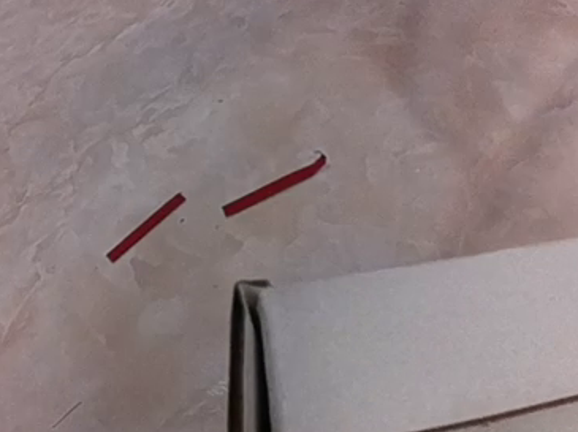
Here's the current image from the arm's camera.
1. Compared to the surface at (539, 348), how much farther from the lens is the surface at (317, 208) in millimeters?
129
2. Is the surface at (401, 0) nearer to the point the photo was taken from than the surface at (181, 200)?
Nope.
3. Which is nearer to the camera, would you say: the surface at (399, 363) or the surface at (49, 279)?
surface at (399, 363)
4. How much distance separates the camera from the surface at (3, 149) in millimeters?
239
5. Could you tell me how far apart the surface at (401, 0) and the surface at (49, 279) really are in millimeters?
202
